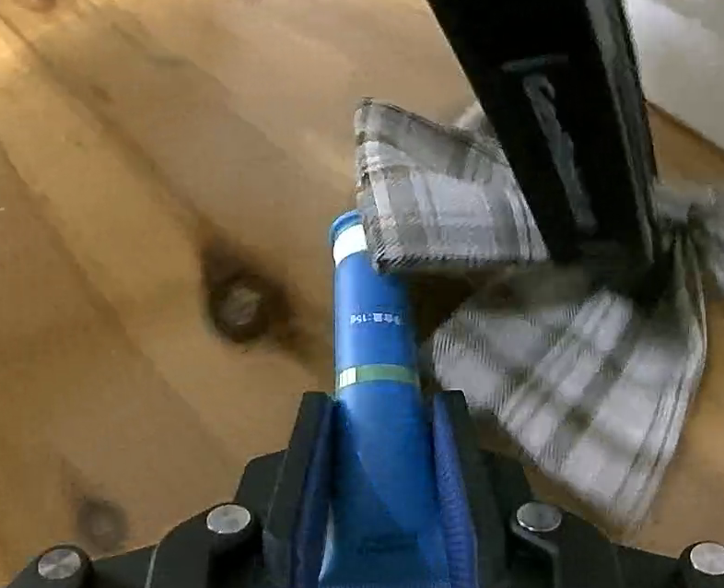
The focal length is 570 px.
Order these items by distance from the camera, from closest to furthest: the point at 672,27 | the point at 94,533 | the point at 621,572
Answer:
the point at 621,572 → the point at 94,533 → the point at 672,27

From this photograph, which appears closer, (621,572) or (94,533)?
(621,572)

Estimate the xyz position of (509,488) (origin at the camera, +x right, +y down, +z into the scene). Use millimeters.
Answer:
(24, 32, 86)

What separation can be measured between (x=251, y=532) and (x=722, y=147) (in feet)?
0.960

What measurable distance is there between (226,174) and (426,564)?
6.45 inches

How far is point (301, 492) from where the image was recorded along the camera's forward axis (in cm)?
8.4

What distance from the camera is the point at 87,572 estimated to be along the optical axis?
6.5cm

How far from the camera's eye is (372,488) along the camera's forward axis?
101 mm

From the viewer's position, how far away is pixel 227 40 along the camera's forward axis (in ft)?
0.864

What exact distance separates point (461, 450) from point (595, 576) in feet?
0.120

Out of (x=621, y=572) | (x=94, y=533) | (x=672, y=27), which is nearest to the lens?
(x=621, y=572)

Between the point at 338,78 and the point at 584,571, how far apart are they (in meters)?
0.233

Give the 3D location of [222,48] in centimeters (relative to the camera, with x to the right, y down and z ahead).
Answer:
(-7.1, -12.2, 25.9)

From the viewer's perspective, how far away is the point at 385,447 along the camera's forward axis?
108 millimetres

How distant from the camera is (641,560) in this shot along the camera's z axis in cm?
6.9

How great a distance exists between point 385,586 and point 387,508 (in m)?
0.015

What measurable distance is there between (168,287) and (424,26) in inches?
7.84

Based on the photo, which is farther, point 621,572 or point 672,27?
point 672,27

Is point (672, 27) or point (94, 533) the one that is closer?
point (94, 533)

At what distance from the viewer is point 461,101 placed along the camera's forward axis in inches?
9.63

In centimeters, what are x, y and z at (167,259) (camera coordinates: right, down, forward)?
(-6.8, -1.1, 18.8)

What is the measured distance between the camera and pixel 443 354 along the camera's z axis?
0.546 ft

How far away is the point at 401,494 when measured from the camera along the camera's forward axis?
100 mm
